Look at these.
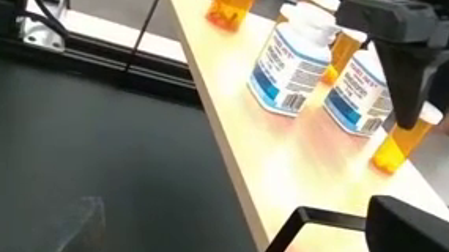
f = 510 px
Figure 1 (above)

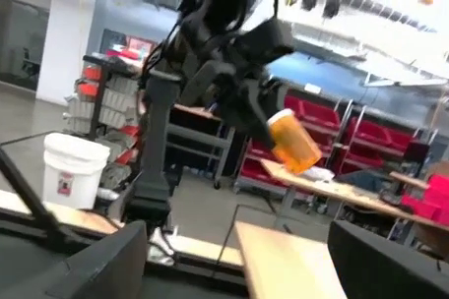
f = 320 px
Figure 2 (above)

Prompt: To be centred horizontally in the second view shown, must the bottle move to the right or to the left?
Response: left

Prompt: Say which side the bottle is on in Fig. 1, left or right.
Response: right

